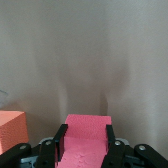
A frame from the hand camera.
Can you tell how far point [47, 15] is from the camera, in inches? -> Approximately 8.4 inches.
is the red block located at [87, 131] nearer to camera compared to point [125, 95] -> Yes.
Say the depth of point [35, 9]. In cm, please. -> Approximately 21.6 centimeters.
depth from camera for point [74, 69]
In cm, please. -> Approximately 21.8 centimeters.
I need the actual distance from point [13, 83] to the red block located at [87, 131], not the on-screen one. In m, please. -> Approximately 0.172 meters.
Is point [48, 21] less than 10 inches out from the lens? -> Yes.
